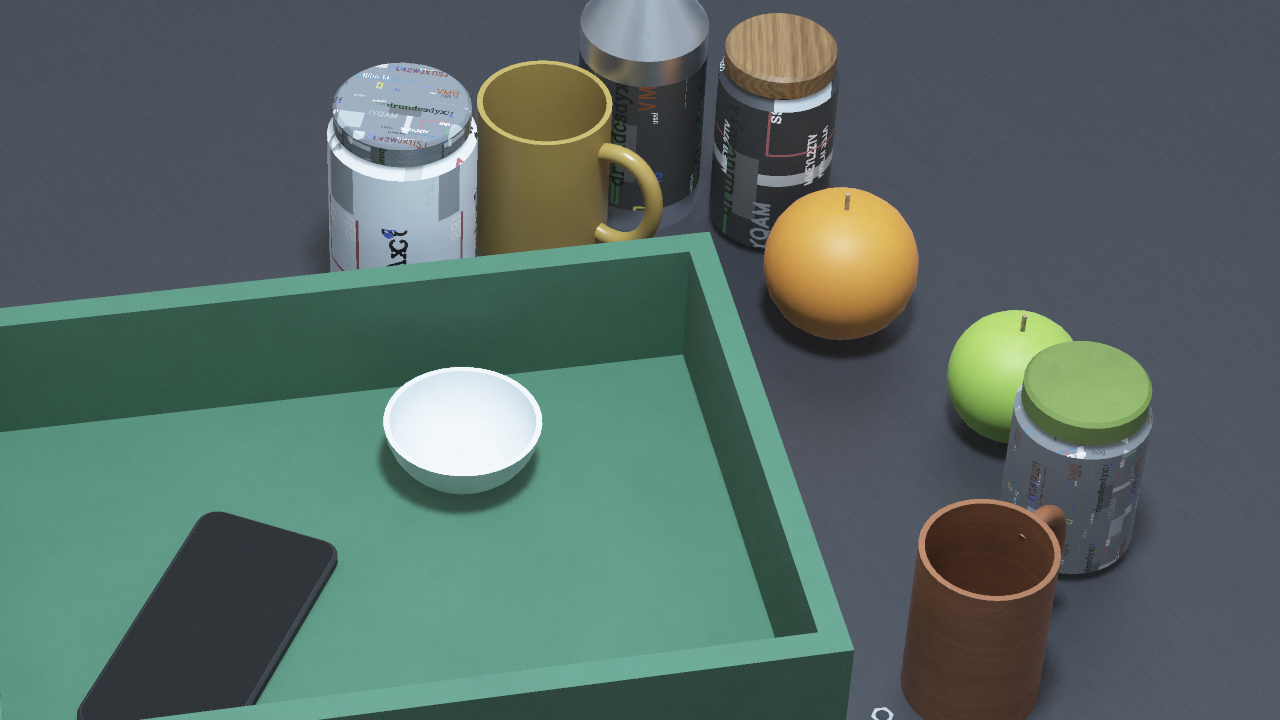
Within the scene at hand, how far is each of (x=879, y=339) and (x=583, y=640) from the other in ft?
0.907

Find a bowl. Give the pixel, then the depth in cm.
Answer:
(462, 429), 186.7 cm

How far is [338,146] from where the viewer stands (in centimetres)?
187.0

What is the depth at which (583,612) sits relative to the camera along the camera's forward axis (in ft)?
5.845

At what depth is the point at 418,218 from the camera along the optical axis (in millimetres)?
1874

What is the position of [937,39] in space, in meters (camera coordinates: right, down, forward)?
(0.175, -0.189, 2.139)

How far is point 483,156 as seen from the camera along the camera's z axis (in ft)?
6.319

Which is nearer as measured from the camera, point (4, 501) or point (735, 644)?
point (735, 644)

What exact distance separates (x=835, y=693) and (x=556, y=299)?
0.972ft

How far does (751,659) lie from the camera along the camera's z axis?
5.463 ft

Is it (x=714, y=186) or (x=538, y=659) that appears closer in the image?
(x=538, y=659)

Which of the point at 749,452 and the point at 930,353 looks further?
the point at 930,353

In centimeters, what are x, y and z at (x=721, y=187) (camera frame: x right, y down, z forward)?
(4.4, -9.4, 197.6)

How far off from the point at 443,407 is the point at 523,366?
0.194ft

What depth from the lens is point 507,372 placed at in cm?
190.5

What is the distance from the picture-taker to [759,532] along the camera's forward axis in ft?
5.848

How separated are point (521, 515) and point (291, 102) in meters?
0.358

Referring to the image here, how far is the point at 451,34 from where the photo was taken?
212.4cm

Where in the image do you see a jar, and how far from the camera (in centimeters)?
(1081,447), 175.7 centimeters
